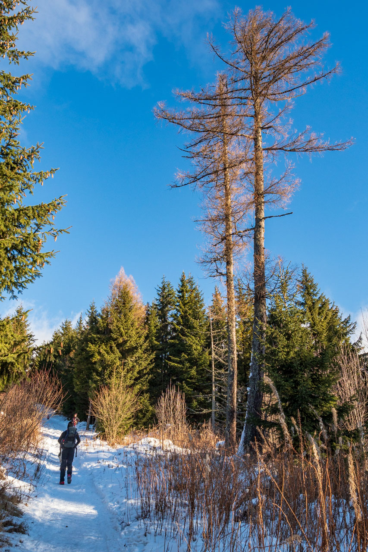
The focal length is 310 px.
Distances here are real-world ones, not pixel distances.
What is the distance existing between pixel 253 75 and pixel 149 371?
20.7 metres

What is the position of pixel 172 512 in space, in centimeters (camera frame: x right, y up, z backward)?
(-17, -338, -445)

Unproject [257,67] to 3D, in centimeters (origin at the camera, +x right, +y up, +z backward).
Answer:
(239, 680, -1012)

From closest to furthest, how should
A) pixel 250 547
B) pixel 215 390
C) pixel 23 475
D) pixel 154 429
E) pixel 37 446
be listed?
pixel 250 547
pixel 23 475
pixel 37 446
pixel 154 429
pixel 215 390

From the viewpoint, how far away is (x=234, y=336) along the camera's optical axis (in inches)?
484

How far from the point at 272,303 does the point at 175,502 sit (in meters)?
5.08

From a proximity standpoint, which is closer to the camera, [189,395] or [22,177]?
[22,177]

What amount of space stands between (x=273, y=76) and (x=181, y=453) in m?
11.2

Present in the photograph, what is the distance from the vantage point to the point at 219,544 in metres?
3.43

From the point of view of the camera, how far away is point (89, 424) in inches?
950

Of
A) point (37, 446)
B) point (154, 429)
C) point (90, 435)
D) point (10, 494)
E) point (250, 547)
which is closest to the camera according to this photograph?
point (250, 547)

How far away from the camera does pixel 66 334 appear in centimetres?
3809

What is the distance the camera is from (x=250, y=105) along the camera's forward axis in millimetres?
10695

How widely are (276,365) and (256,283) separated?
3.16 m

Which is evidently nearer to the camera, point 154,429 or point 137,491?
point 137,491

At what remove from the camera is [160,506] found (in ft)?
15.1

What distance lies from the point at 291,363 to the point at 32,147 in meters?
7.66

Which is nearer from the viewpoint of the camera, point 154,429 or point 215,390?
point 154,429

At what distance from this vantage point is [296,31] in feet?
32.4

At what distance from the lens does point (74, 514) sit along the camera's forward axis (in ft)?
18.1

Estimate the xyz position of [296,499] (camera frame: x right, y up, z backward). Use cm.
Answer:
(115, -229, -319)

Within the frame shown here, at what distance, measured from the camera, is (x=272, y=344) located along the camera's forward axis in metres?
7.82

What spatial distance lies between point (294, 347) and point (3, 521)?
5.70m
